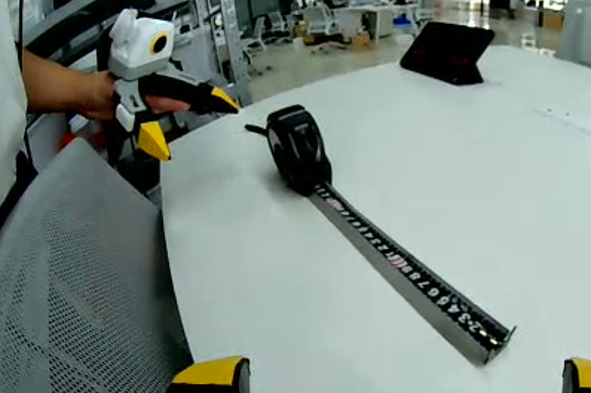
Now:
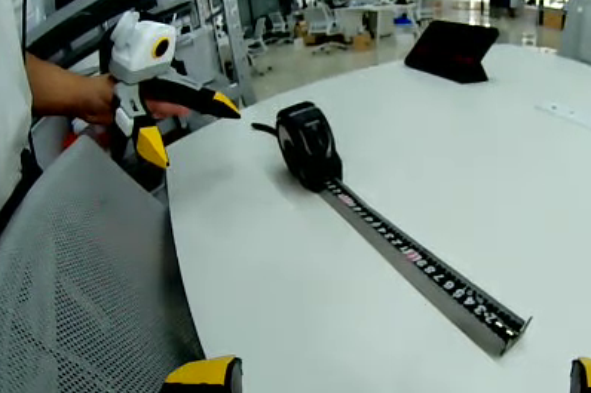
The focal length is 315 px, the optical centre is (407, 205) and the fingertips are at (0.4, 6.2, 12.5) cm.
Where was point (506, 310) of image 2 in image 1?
[490, 319]
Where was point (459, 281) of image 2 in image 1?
[444, 288]
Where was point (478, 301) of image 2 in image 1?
[463, 309]
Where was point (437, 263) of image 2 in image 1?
[422, 269]
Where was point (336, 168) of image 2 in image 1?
[325, 172]
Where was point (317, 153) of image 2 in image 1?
[305, 157]
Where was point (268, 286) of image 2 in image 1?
[255, 290]
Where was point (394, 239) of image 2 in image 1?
[380, 245]
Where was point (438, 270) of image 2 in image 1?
[423, 277]
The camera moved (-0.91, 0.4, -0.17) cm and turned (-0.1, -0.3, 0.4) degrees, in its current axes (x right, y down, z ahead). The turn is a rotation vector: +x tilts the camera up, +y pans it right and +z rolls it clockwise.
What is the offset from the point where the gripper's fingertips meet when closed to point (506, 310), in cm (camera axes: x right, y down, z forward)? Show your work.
Same point in image 1: (490, 319)
Lens distortion: too large to triangulate
Estimated depth ~ 19.2 cm
Right of the camera ~ 6.5 cm
Down from the camera ~ 6.9 cm
Offset = (right, down, depth) - fingertips = (6.5, 6.9, 19.2) - (0.4, 6.2, 12.5) = (6.1, 0.7, 6.7) cm
If I closed now, would that point be between the fingertips? no
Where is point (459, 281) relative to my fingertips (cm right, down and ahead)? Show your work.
Same point in image 1: (444, 288)
Lens distortion: small
With the camera's turn undone = (444, 288) rotated by (0.1, 0.3, -0.4) degrees = (446, 287)
Disparity in x = 446 - 459 = -13 px
Pixels from centre = 446 - 407 = 39 px
Depth = (focal length * move right - pixels from centre * move ahead) / disparity = (315 * (-0.91) - 39 * (-0.17)) / (-13) = (-286.65 - (-6.63)) / (-13) = -280.02 / (-13) = 21.5 cm
Right of the camera ~ 3.7 cm
Down from the camera ~ 5.3 cm
Offset = (right, down, depth) - fingertips = (3.7, 5.3, 21.5) - (0.4, 6.2, 12.5) = (3.3, -0.9, 9.0) cm
If I closed now, would that point be between the fingertips? no
